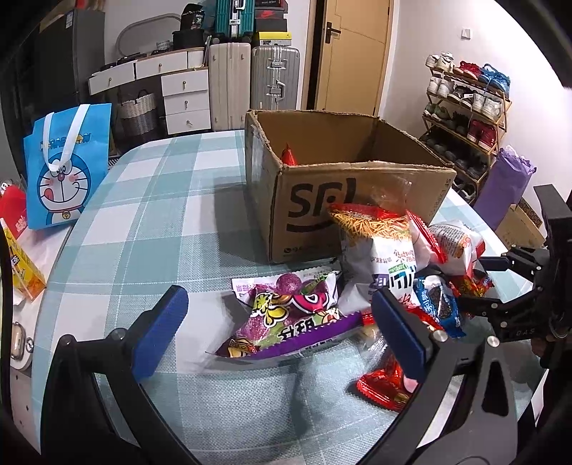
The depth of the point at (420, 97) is 2166 millimetres.
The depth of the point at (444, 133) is 1804 millimetres.
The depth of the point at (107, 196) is 349 millimetres.
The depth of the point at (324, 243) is 249 millimetres.
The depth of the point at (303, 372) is 170 millimetres.
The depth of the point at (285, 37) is 1655 millimetres.
